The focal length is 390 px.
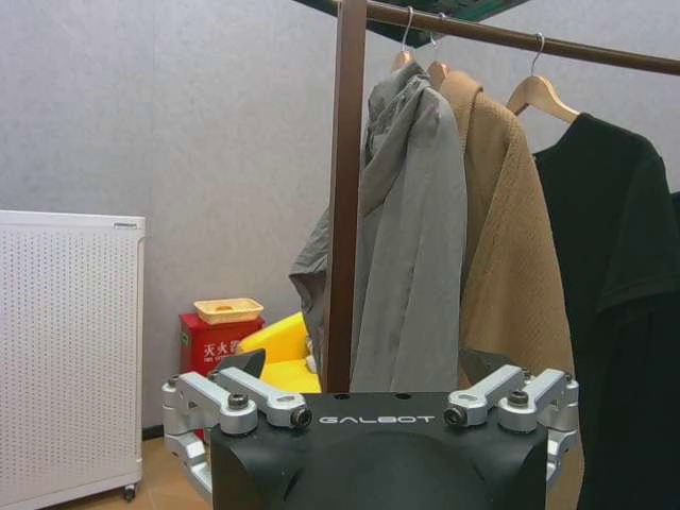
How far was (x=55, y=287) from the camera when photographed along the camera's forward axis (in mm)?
1233

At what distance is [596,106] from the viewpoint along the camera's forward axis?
4.866 feet

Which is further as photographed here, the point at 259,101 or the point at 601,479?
the point at 259,101

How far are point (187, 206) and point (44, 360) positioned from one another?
874mm

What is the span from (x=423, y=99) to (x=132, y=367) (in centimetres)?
142.1

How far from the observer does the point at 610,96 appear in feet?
4.762

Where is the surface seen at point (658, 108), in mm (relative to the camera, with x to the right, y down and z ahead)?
(1164, -511, 1362)

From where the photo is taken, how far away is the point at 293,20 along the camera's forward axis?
206.8cm

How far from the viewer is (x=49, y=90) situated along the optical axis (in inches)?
57.95

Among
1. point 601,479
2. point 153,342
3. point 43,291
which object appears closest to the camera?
point 601,479

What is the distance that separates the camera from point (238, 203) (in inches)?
79.04

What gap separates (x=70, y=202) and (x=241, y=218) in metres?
0.759

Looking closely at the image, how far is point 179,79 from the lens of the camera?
5.785 feet

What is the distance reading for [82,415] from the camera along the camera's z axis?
1321 mm

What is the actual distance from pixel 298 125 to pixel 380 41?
61.0 centimetres

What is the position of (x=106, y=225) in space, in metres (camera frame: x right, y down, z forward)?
(-0.772, -0.089, 1.308)

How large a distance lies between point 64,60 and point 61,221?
732 mm

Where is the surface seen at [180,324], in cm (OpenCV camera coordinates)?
(-74.7, 35.7, 188.4)

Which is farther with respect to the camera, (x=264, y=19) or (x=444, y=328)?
(x=264, y=19)

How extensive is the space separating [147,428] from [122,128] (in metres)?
1.371

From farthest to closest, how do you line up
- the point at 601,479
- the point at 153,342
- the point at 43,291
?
1. the point at 153,342
2. the point at 43,291
3. the point at 601,479

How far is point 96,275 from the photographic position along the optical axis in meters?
1.306
